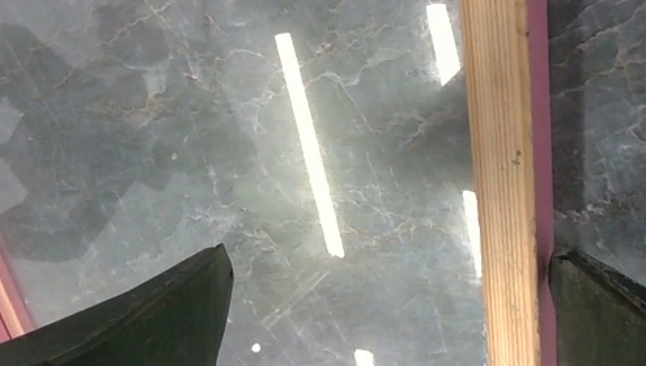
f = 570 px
**Which of point x=407, y=345 and point x=239, y=327 is at the front, depth-wise?**
point x=407, y=345

**Give me the direct distance from point x=389, y=221 to point x=403, y=225. (in centimetres) Just the number.**
0.5

**I need the actual distance from point x=239, y=327 to point x=498, y=92, not the on-screen one. (in centimetres) Just the number.**
16.3

**I'd like the distance from the camera to point x=356, y=96. (in centimetres) Just the number.**
17.4

**Out of point x=498, y=92 and point x=389, y=221, which one is the farther away?**
point x=389, y=221

